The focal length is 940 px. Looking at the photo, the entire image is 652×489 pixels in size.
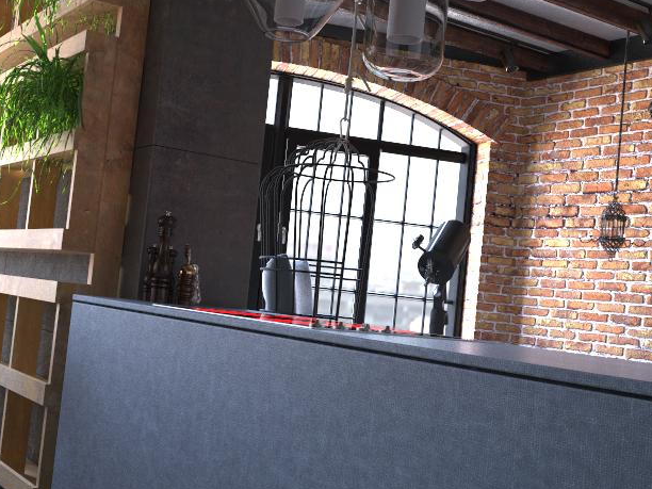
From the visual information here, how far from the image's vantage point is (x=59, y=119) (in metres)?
3.11

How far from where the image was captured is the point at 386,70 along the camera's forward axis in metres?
2.26

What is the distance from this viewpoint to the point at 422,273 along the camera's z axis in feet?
18.2

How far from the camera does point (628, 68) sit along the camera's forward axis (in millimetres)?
6016

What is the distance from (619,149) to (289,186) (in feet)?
7.07

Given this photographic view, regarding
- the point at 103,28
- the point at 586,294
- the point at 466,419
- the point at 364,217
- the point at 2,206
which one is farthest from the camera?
the point at 364,217

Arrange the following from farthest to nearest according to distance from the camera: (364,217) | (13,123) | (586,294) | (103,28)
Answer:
(364,217) → (586,294) → (103,28) → (13,123)

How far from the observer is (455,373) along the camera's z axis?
57.2 inches

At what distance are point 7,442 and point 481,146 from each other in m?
4.32

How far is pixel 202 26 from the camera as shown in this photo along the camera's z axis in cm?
312

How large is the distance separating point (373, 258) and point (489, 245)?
3766cm

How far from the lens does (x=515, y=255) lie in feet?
21.8

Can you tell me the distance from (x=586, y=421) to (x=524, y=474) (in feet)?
0.43

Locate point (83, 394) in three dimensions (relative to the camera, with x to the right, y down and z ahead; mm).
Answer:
(-701, 434, 2713)

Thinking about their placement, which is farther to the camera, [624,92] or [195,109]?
[624,92]

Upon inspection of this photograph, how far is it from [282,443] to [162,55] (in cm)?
164

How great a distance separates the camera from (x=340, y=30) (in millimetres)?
6296

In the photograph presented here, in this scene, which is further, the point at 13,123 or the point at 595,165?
the point at 595,165

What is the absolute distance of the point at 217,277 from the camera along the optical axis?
316 centimetres

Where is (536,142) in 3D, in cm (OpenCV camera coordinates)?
(146, -71, 659)

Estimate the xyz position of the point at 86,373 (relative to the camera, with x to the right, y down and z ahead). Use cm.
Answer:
(-69, 37, 271)

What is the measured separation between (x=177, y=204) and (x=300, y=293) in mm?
1858

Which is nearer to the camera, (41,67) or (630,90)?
(41,67)
